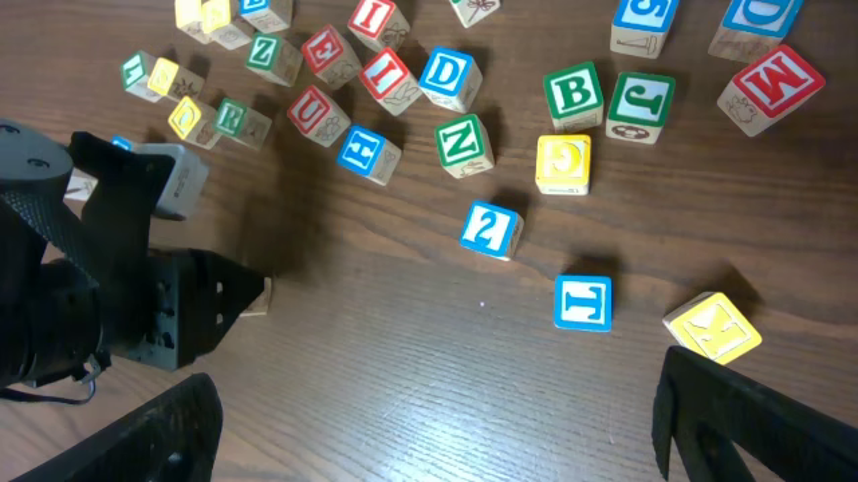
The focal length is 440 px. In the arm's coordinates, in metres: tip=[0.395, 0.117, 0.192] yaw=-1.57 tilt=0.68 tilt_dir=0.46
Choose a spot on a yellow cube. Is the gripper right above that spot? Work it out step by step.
Yellow cube: pixel (711, 328)
Where the gripper would land: (531, 344)
Error right in the picture: about 0.094 m
Error up in the picture: about 0.012 m
Picture right, in the arm's axes = (cos(yaw), sin(yaw)) = (cos(-1.57), sin(-1.57)) = (0.001, -1.000)
Picture up, in the arm's axes = (-sin(yaw), cos(yaw)) = (1.000, 0.001)
Move = error right * picture right + error up * picture up = 0.094 * (0.001, -1.000) + 0.012 * (1.000, 0.001) = (0.012, -0.094) m
Target = tip + move = (0.395, 0.117) + (0.012, -0.094) = (0.407, 0.023) m
Length of the move = sqrt(0.012^2 + (-0.094)^2) = 0.095 m
Lined up (within 0.02 m)? 0.095 >= 0.02, so no
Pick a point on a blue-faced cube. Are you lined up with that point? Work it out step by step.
Blue-faced cube: pixel (370, 155)
Where the gripper would land: (531, 344)
Error right in the picture: about -0.101 m
Error up in the picture: about 0.126 m
Picture right, in the arm's axes = (cos(yaw), sin(yaw)) = (cos(-1.57), sin(-1.57)) = (0.001, -1.000)
Picture up, in the arm's axes = (-sin(yaw), cos(yaw)) = (1.000, 0.001)
Move = error right * picture right + error up * picture up = -0.101 * (0.001, -1.000) + 0.126 * (1.000, 0.001) = (0.126, 0.101) m
Target = tip + move = (0.395, 0.117) + (0.126, 0.101) = (0.521, 0.218) m
Length of the move = sqrt(0.126^2 + 0.101^2) = 0.161 m
Lined up (within 0.02 m)? 0.161 >= 0.02, so no
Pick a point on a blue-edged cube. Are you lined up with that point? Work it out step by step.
Blue-edged cube: pixel (582, 292)
Where the gripper would land: (531, 344)
Error right in the picture: about 0.033 m
Error up in the picture: about 0.031 m
Picture right, in the arm's axes = (cos(yaw), sin(yaw)) = (cos(-1.57), sin(-1.57)) = (0.001, -1.000)
Picture up, in the arm's axes = (-sin(yaw), cos(yaw)) = (1.000, 0.001)
Move = error right * picture right + error up * picture up = 0.033 * (0.001, -1.000) + 0.031 * (1.000, 0.001) = (0.031, -0.033) m
Target = tip + move = (0.395, 0.117) + (0.031, -0.033) = (0.426, 0.084) m
Length of the move = sqrt(0.031^2 + (-0.033)^2) = 0.045 m
Lined up (within 0.02 m)? 0.045 >= 0.02, so no
